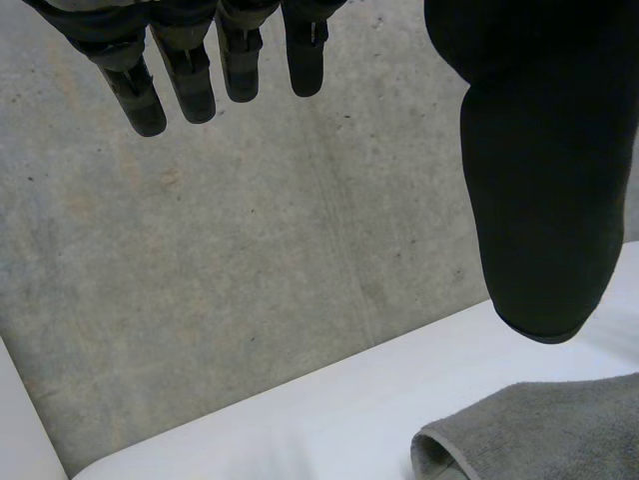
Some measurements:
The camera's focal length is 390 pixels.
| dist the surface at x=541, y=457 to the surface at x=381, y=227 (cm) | 46 |
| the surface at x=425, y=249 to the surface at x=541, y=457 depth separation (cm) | 42 |
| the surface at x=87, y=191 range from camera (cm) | 62 |
